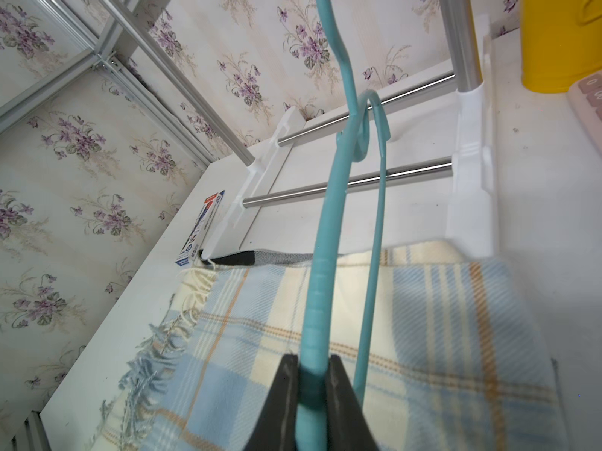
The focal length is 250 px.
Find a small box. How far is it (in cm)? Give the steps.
Location: (199, 228)
Endpoints: (182, 265), (217, 192)
Size in the image = √((217 - 182)² + (265 - 192)²) = 81 px
Real size ≈ 18.5 cm
Distance from the camera = focal length · real size / size in the image = 250 · 18.5 / 81 = 57.1 cm
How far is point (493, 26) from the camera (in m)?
0.400
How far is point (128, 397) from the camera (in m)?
0.320
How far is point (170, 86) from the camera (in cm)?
72.5
